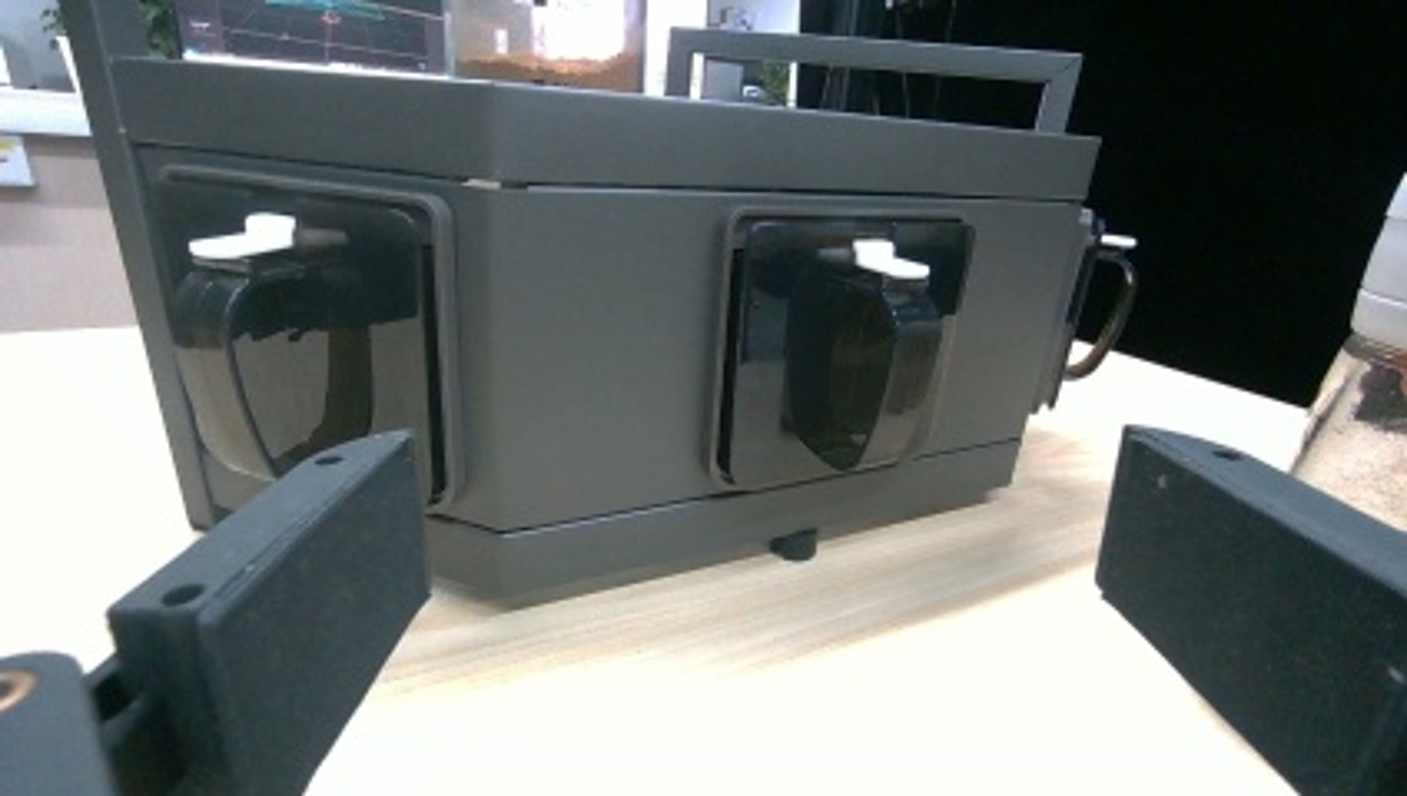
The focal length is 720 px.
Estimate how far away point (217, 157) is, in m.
0.192
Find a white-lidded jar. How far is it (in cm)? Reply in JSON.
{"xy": [1368, 399], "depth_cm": 19.1}
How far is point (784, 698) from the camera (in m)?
0.193
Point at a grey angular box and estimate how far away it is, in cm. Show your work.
Pixel: (598, 333)
Endpoints: (578, 588), (601, 95)
Apparent size = sqrt((601 - 578)^2 + (588 - 95)^2) = 494 px
True size ≈ 14.1 cm
Distance = focal length * true size / apparent size = 720 * 14.1 / 494 = 20.6 cm
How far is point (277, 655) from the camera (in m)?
0.065
